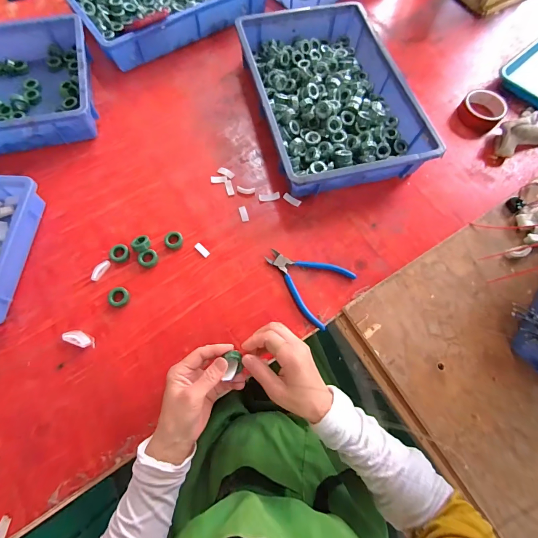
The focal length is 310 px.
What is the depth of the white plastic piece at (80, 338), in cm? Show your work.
Edge pixels: (63, 333), (94, 345)
Actual size across the view ≈ 5.0 cm
Size in pixels = √((94 − 63)² + (345 − 333)²) = 33 px
Distance from the camera = focal length × actual size ÷ size in pixels = 310 × 5.0 ÷ 33 = 47.0 cm
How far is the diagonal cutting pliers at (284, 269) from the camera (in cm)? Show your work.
Edge pixels: (271, 250), (324, 330)
Actual size across the view ≈ 16.2 cm
Size in pixels = √((324 − 271)² + (330 − 250)²) = 96 px
Distance from the camera = focal length × actual size ÷ size in pixels = 310 × 16.2 ÷ 96 = 52.3 cm
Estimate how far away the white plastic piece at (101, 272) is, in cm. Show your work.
Edge pixels: (108, 260), (91, 280)
Actual size across the view ≈ 4.4 cm
Size in pixels = √((108 − 91)² + (280 − 260)²) = 26 px
Distance from the camera = focal length × actual size ÷ size in pixels = 310 × 4.4 ÷ 26 = 52.5 cm
